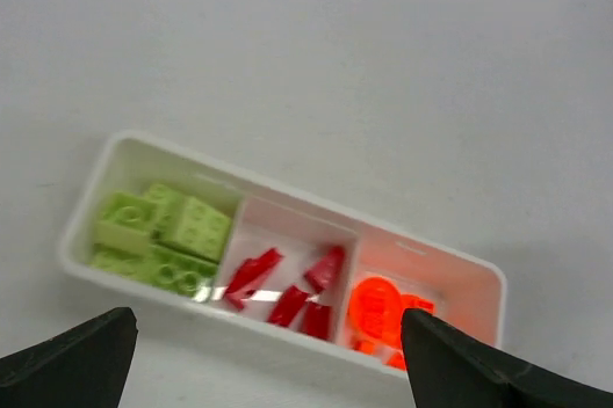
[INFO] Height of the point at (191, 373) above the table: 0 millimetres
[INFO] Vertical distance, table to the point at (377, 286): 23 millimetres
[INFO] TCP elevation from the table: 181 millimetres
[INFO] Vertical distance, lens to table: 325 millimetres
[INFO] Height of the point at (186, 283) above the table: 24 millimetres
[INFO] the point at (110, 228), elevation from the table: 49 millimetres
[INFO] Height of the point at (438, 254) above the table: 54 millimetres
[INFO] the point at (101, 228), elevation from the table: 46 millimetres
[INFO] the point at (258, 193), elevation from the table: 51 millimetres
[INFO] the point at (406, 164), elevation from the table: 0 millimetres
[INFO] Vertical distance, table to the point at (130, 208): 47 millimetres
